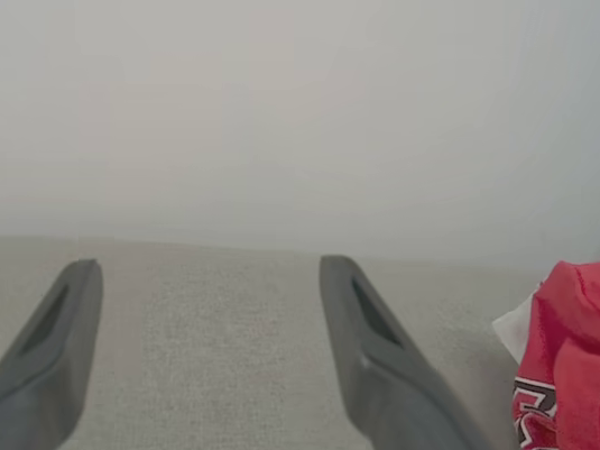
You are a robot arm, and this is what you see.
Input: Pick the farther one: the surface at [288, 229] or the surface at [556, 213]. Answer in a sentence.
Output: The more distant is the surface at [556, 213].
Input: Estimate the distance from the camera to the surface at [88, 95]. Tell me briefly.
Output: Close to 57.3 centimeters.
Input: Tell me how far into the scene the surface at [260, 339] sits, measured from the camera. Answer in a sentence.
Output: The surface at [260, 339] sits about 39.1 centimeters away.
Input: The surface at [53, 138] nearer to the lens than the surface at [470, 155]? (Y/N)
Output: Y
